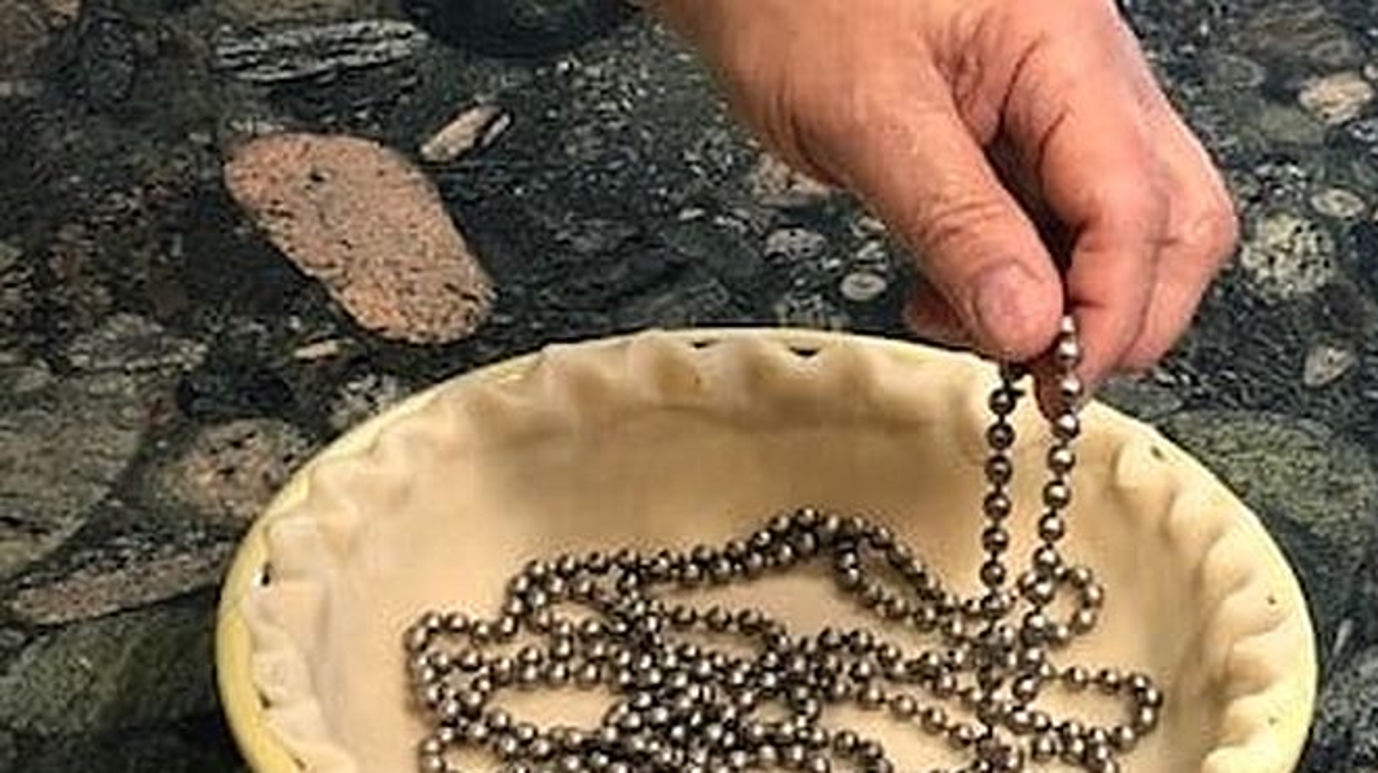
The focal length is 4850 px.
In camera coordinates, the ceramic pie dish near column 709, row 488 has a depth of 117 cm.
